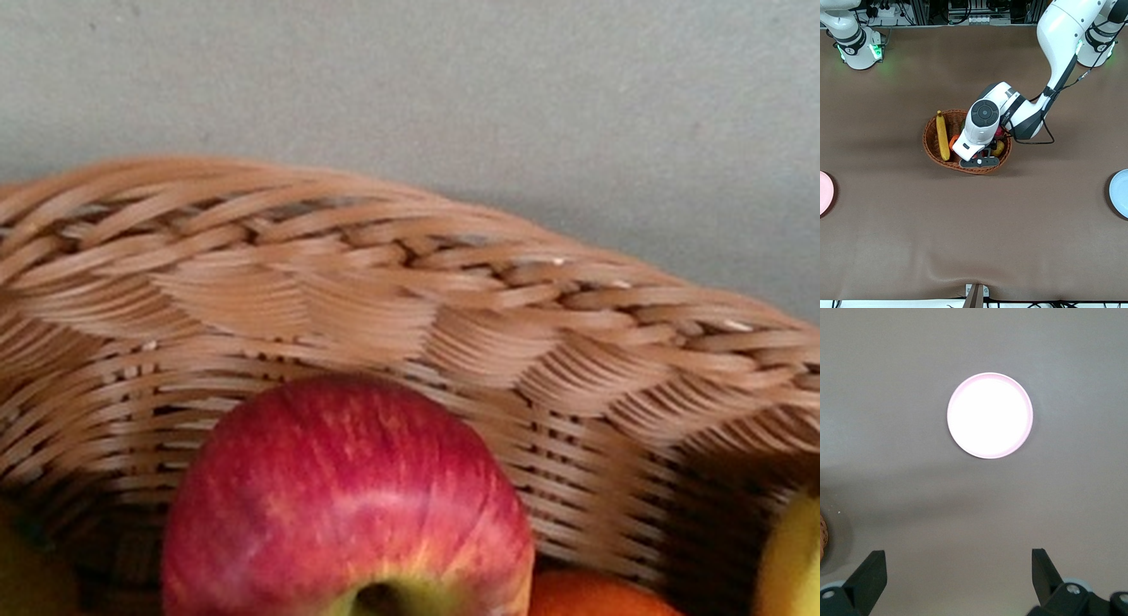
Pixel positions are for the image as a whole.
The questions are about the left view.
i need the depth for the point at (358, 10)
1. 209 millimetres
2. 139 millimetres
1.
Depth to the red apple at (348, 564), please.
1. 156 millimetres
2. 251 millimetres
1.
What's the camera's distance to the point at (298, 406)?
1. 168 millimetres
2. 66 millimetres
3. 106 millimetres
1.
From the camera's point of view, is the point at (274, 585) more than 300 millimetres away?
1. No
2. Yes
1.
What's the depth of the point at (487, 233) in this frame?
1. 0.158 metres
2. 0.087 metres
1.
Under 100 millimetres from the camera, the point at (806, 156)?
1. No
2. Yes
1.
